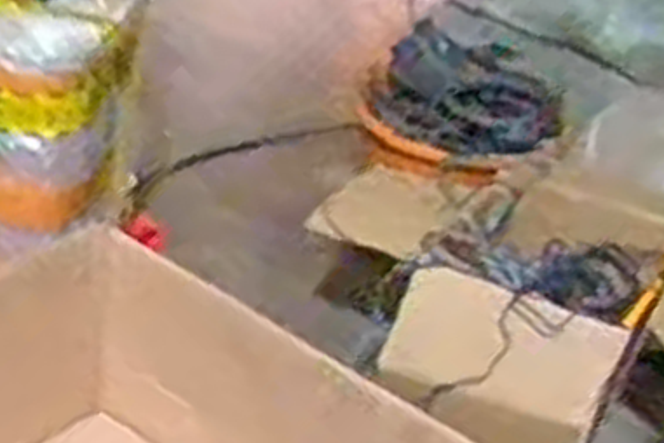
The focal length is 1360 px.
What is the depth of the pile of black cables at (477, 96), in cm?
154.5
